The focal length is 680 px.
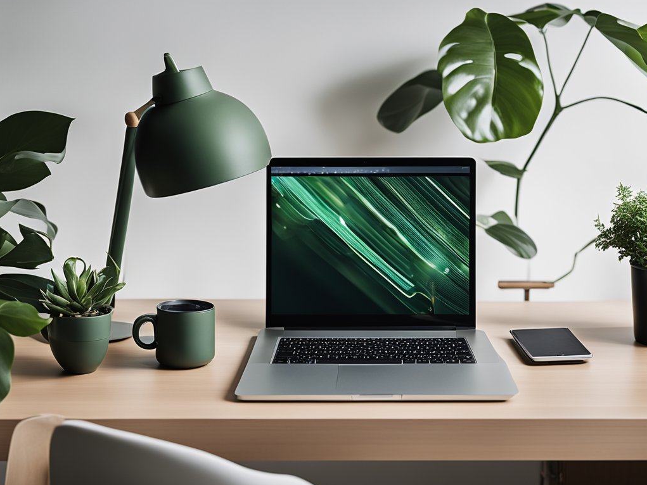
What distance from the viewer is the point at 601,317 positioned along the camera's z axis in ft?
4.44

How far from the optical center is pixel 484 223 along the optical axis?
1496 mm

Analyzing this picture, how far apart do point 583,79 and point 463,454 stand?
1.03m

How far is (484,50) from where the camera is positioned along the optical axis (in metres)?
1.23

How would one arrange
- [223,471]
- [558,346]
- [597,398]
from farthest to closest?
[558,346] → [597,398] → [223,471]

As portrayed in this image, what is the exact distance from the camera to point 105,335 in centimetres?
102

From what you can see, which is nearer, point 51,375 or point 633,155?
point 51,375

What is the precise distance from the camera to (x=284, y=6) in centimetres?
152

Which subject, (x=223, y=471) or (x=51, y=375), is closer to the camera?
(x=223, y=471)

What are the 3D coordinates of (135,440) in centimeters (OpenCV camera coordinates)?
(-17, 18, 63)

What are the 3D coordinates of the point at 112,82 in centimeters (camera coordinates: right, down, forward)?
(-48, -36, 153)

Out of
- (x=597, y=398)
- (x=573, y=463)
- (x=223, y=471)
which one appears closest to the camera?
(x=223, y=471)

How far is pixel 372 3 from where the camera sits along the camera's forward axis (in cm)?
152

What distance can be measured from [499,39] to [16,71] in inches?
41.3

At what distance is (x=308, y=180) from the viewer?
1.25 meters

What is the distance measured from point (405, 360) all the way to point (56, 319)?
0.53 metres

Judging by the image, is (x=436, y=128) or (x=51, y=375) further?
(x=436, y=128)

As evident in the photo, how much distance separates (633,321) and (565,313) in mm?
137

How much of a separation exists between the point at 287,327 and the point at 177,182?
15.1 inches

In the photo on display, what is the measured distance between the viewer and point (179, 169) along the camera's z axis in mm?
987

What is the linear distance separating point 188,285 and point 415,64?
0.73 meters

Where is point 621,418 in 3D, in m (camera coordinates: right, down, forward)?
(0.37, 0.22, 0.87)

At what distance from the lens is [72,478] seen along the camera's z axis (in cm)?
66
